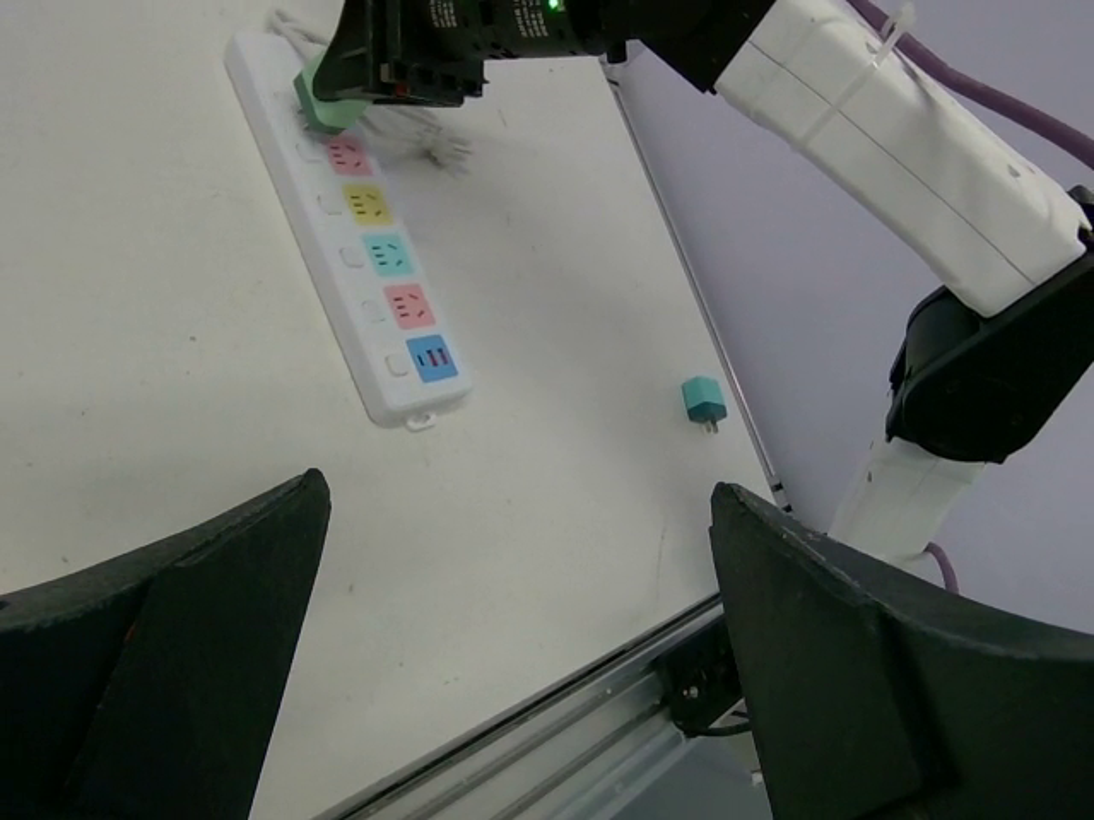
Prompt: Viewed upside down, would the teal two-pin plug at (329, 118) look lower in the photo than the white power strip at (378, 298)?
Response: Yes

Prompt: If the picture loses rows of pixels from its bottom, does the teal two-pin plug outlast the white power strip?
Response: Yes

